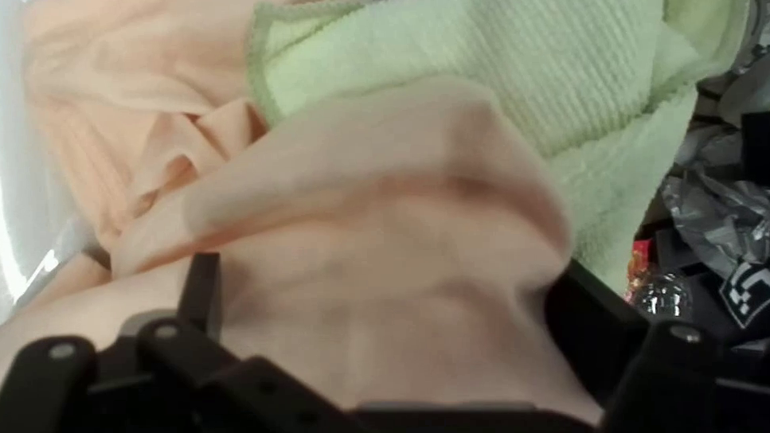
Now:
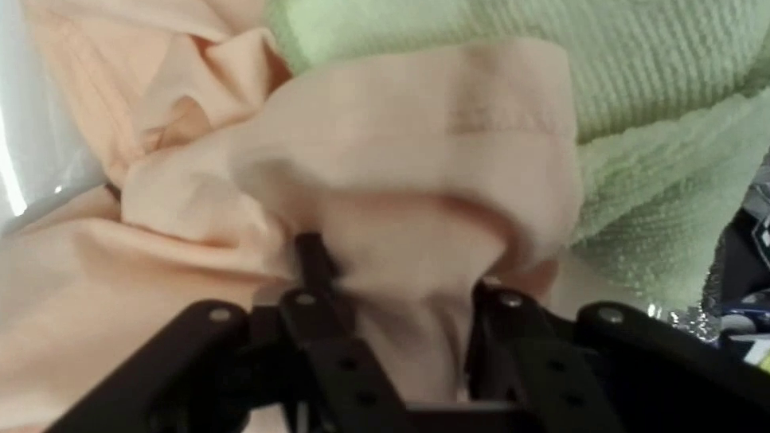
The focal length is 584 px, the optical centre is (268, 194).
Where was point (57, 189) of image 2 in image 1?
[49, 255]
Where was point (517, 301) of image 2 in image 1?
on the gripper
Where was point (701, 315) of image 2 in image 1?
hidden
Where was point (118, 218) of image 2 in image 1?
[107, 280]
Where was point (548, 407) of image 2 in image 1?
on the gripper
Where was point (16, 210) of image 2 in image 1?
[10, 271]
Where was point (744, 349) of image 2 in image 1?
hidden
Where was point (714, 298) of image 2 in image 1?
hidden
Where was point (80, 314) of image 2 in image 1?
hidden
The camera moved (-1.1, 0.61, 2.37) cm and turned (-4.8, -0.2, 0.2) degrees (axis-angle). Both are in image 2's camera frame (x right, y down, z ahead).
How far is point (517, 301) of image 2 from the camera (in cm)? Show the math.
Match in image 1: it moves with the camera, so can't triangulate
Depth by eye ~ 12.7 cm
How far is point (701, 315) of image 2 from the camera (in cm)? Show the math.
Match in image 1: hidden, so can't triangulate
Depth by eye ~ 51.5 cm
